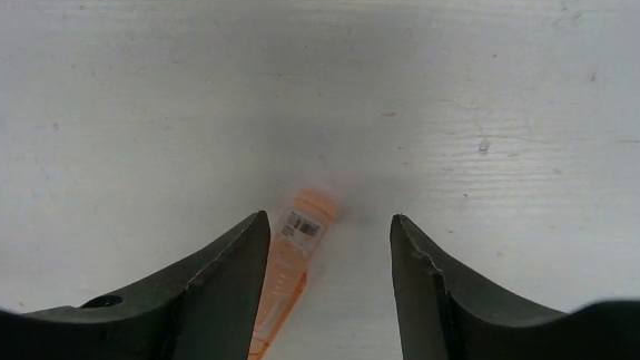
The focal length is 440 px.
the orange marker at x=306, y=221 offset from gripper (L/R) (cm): 1.0 to the left
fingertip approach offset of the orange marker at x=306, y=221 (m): 0.016
